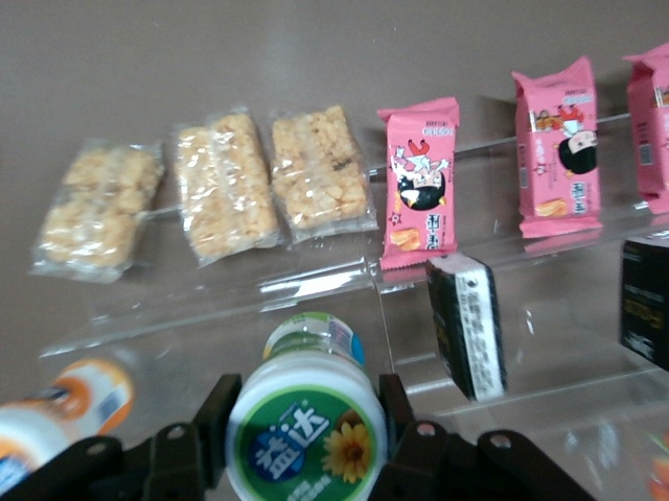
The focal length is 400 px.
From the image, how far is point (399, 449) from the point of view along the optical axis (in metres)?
0.097

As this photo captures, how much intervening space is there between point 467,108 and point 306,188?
0.527 feet

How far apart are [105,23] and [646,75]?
16.69 inches

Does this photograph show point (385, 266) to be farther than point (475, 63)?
No

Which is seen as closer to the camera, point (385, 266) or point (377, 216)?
point (385, 266)

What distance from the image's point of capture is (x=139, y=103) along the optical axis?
1.110 ft

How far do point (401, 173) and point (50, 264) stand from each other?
0.867 feet

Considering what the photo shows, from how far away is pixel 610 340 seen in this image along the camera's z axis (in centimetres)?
36.4

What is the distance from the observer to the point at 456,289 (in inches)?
8.42

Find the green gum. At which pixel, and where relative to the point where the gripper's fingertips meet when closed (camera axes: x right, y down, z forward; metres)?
[305,433], offset (-0.001, 0.006, -0.025)

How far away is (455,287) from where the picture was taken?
0.701ft

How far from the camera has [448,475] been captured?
0.309ft

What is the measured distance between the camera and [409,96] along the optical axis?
342mm

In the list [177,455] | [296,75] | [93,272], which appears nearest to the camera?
[177,455]

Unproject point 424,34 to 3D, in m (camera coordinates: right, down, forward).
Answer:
(0.072, -0.183, 0.337)

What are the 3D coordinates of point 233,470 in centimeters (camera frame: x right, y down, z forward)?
(-3.4, 7.1, 12.9)

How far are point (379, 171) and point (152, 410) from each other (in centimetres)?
29.3

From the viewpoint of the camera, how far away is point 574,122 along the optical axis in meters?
0.280
